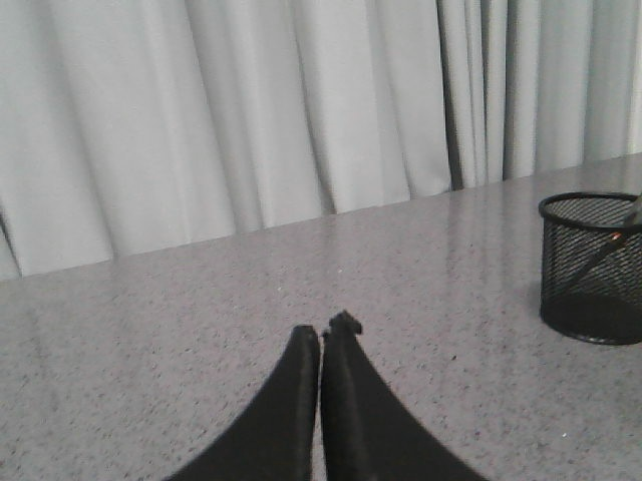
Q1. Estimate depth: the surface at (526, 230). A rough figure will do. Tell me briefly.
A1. Estimated at 24in.

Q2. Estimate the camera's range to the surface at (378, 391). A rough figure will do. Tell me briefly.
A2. 3in.

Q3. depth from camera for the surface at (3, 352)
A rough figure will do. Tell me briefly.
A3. That's 17in.

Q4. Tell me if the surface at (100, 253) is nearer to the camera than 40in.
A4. yes

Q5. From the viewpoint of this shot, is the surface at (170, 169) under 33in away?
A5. yes

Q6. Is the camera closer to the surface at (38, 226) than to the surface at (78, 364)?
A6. no

